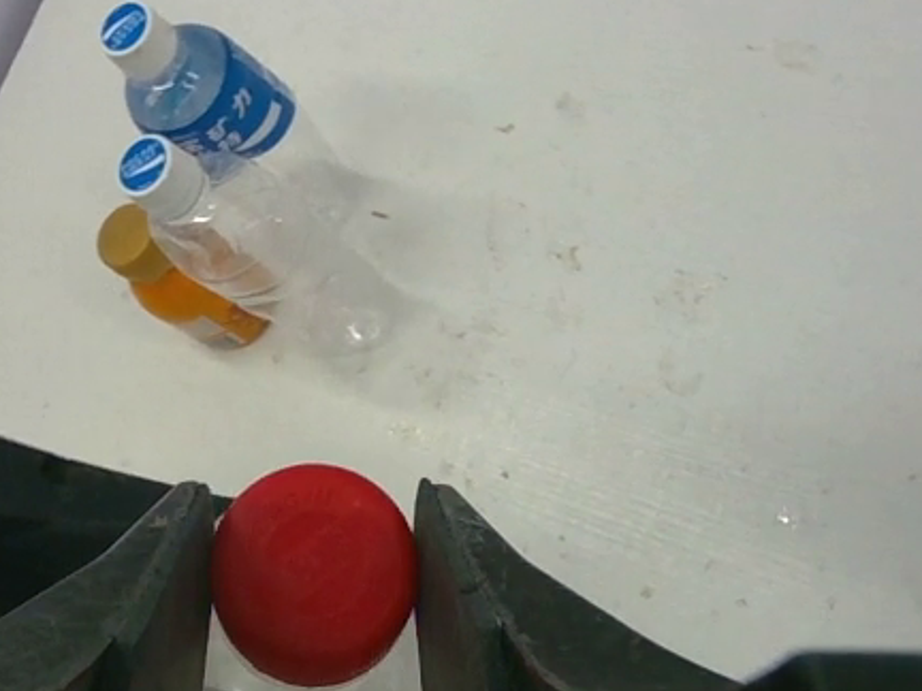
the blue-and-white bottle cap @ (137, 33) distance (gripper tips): 0.334 m
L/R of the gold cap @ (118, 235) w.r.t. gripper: left
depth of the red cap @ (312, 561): 0.132 m
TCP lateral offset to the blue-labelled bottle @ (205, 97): 0.056 m to the left
